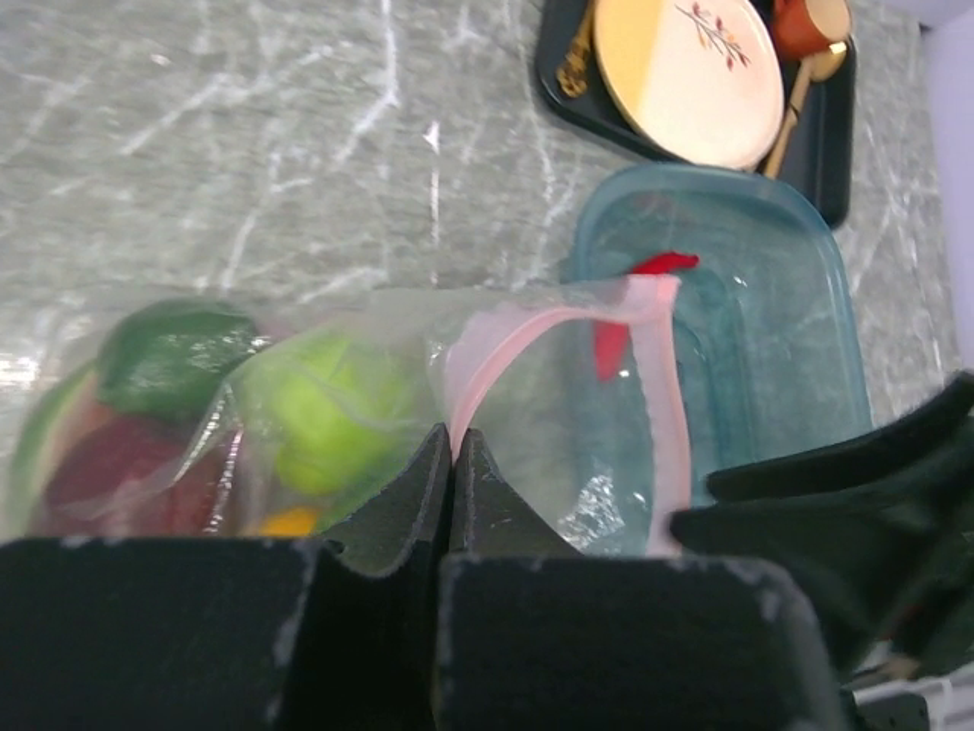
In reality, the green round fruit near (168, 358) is 3.2 in wide.
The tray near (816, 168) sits 23.0 in from the camera.
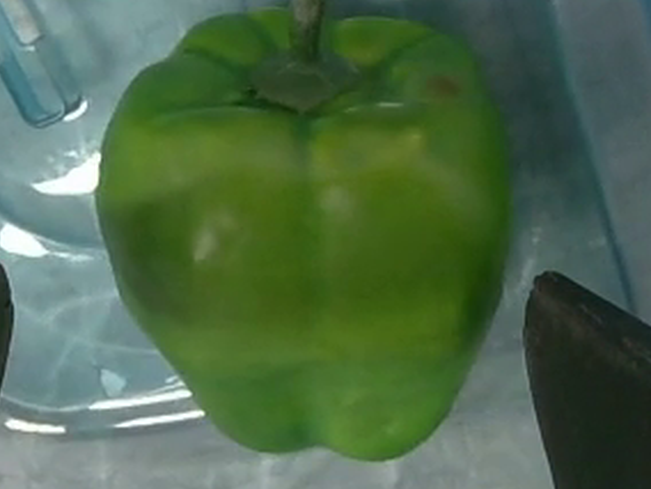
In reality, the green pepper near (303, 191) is 2.9 in wide.
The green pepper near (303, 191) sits 5.6 in from the camera.
